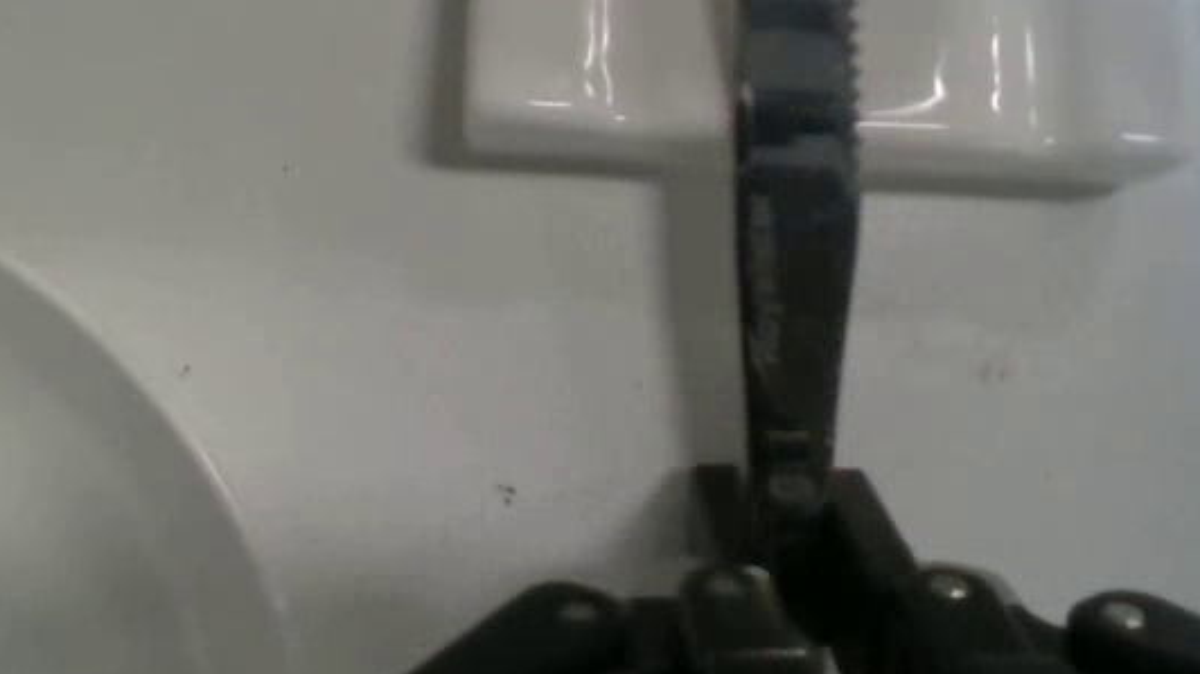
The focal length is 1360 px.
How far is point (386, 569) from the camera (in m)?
0.195
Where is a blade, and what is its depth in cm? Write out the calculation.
Position in the image: (797, 197)
Edge pixels: (737, 151), (855, 149)
Apparent size = √((855 - 737)² + (151 - 149)²) = 118 px
Actual size ≈ 1.5 cm
Depth = focal length · actual size / apparent size = 1360 · 1.5 / 118 = 17.3 cm
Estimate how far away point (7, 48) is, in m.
0.194
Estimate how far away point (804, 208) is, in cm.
17.4
